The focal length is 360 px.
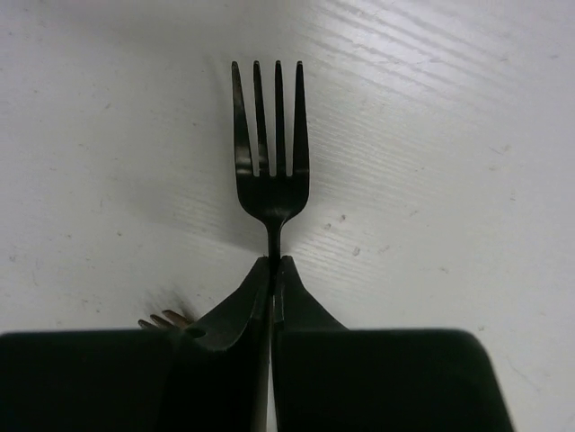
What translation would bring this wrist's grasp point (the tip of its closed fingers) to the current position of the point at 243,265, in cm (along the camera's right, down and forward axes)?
(-1.5, 0.2, 1.1)

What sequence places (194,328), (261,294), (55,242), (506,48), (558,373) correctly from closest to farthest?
(194,328)
(261,294)
(506,48)
(55,242)
(558,373)

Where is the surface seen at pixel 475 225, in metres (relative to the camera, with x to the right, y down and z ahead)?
(0.082, 0.003, 0.154)

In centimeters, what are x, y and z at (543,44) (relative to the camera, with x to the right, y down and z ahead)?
(8.8, -6.0, 12.2)

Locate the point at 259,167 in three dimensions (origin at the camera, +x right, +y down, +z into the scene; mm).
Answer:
(-11, -18, 127)

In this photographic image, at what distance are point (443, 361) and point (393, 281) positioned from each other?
0.141m

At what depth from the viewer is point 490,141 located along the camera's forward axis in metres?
0.137

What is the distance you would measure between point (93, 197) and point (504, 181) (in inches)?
6.60

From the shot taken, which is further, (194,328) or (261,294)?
(261,294)

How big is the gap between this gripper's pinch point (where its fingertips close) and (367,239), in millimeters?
41

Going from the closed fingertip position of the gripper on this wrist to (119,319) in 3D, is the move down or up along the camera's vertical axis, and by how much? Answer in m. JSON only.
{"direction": "down", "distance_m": 0.030}

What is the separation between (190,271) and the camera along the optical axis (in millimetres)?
160

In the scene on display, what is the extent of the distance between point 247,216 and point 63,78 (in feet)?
0.267

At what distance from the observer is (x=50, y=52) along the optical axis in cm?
11.7

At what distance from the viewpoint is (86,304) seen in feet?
0.549

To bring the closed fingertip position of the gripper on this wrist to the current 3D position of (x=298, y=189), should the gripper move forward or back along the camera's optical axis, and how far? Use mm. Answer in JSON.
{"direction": "back", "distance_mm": 20}

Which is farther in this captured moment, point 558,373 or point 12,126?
point 558,373

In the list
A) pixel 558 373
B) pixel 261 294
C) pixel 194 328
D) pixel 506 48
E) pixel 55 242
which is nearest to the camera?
pixel 194 328

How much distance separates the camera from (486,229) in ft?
0.511

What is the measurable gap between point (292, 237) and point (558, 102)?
114 millimetres

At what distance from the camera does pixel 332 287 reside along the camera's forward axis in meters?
0.167

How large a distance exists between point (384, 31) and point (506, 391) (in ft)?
0.694

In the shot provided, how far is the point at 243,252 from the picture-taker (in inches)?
6.16

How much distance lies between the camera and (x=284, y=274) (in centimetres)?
11.9

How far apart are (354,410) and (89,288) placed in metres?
0.166

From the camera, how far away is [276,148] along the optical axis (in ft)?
0.407

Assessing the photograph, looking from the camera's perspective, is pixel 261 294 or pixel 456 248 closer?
pixel 261 294
